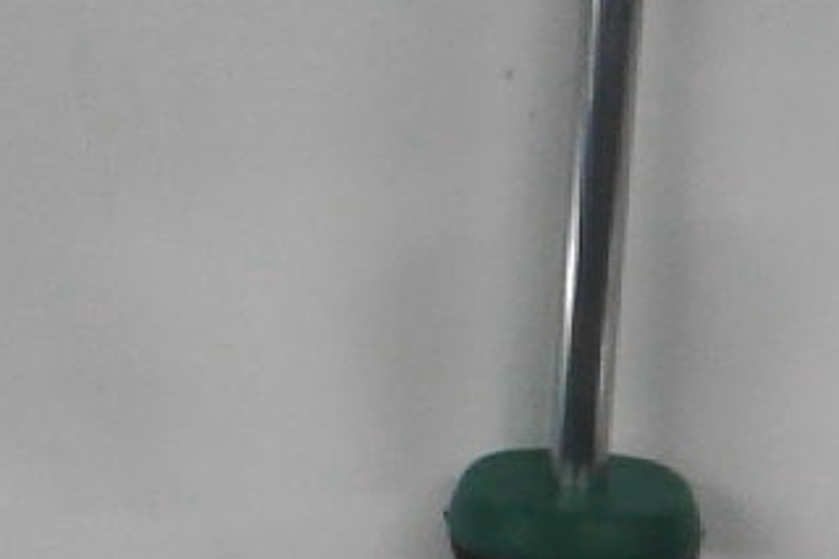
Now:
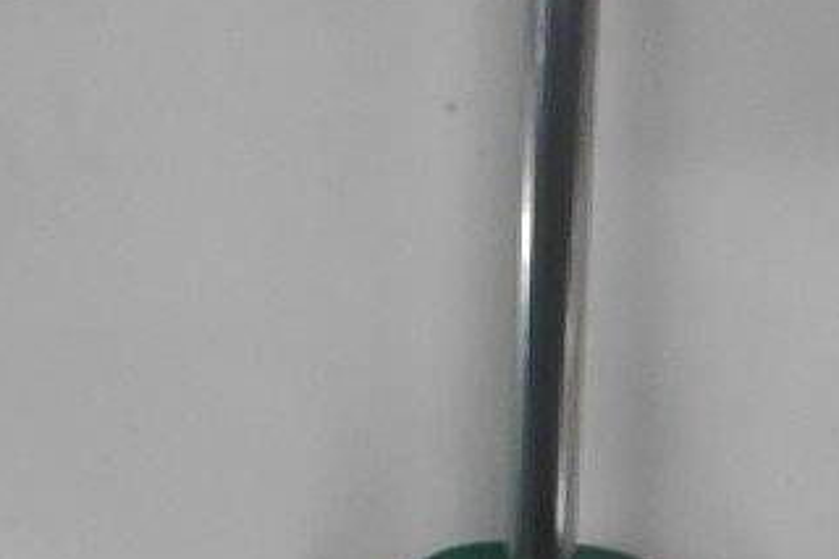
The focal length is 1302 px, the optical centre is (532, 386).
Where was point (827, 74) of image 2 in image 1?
[795, 66]
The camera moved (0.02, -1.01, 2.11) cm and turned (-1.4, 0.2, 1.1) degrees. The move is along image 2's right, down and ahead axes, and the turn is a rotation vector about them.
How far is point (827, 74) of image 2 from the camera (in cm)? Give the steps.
Match in image 1: (795, 66)
Lens distortion: small
With the camera's turn undone = (795, 66) rotated by (1.4, -0.2, -1.1) degrees = (785, 27)
Shift in y = 27 - 74 = -47 px
Pixels from centre = 27 - 386 = -359 px
Depth = (focal length × move down - pixels from centre × move ahead) / shift = (1302 × (-1.01) - (-359) × 2.11) / (-47) = (-1315.02 - (-757.49)) / (-47) = -557.53 / (-47) = 11.9 cm
